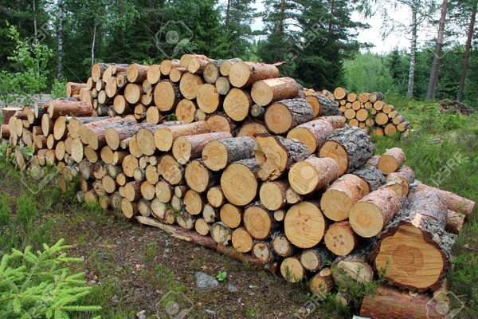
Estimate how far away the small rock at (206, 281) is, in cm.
336.5
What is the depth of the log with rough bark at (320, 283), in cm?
310.0
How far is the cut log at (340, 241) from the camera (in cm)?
303.3
